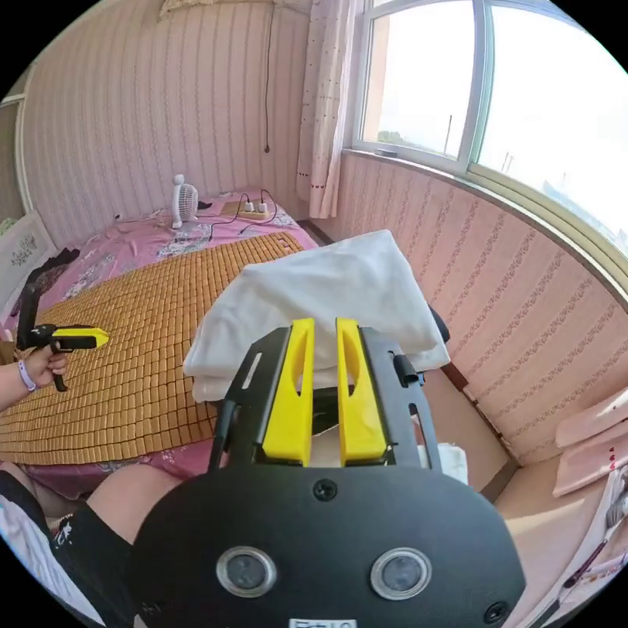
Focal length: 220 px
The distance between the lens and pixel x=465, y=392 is 88.2 cm.
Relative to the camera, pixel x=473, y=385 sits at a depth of 82.6 cm.
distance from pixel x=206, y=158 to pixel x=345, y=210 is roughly 116.3 cm
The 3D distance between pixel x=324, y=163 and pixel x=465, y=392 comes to 154.7 cm.
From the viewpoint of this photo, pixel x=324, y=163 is 118.7 cm away.
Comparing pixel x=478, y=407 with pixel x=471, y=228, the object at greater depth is pixel x=478, y=407.
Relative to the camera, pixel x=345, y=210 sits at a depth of 141.4 cm.
